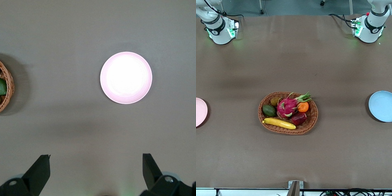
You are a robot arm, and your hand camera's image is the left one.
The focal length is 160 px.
How wide does the pink plate located at (126, 78) measure? Round it. Tell me briefly. Answer: Probably around 20 centimeters.
Estimate how far from the lens the pink plate located at (126, 78) is. Round it. Tell me briefly. Answer: 62 centimeters, roughly.
